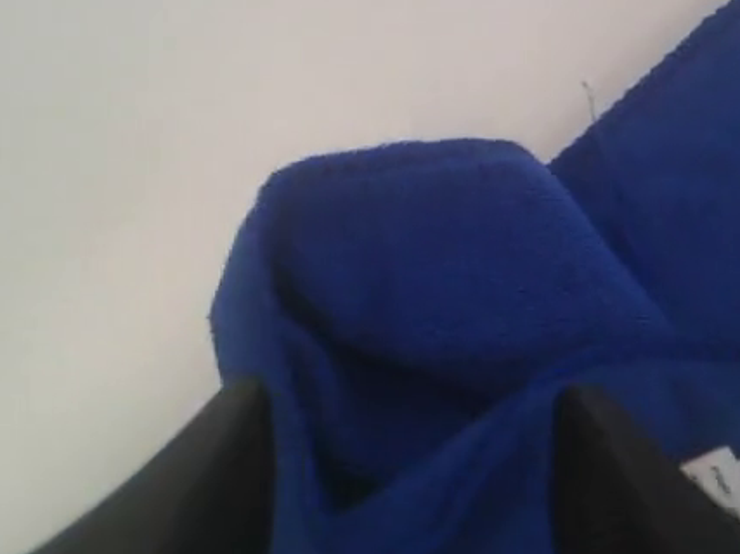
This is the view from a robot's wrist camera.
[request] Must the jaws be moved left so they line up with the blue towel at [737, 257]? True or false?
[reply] False
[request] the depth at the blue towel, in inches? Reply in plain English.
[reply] 8.8 inches.
